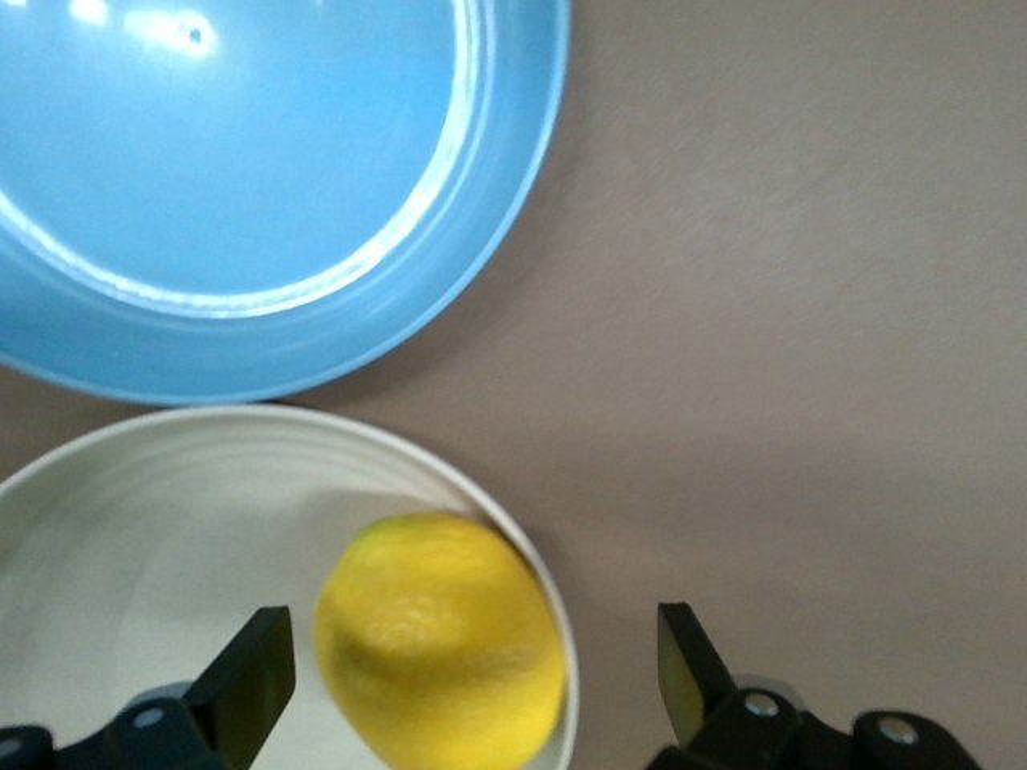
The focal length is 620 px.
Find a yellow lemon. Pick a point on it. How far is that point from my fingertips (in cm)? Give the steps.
Where the fingertips would meet: pixel (476, 613), depth ≈ 16.4 cm
Yellow lemon: pixel (440, 650), depth ≈ 16.9 cm
Ahead = object depth − fingertip depth = 16.9 − 16.4 = 0.5 cm
Right of the fingertips ≈ -1.0 cm
Down from the fingertips ≈ 1.2 cm
Straight-line distance = √(ahead² + right² + down²) = √(0.5² + (-1.0)² + 1.2²) = 1.6 cm
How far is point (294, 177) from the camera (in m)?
0.188
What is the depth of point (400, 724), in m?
0.171
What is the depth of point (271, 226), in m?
0.190
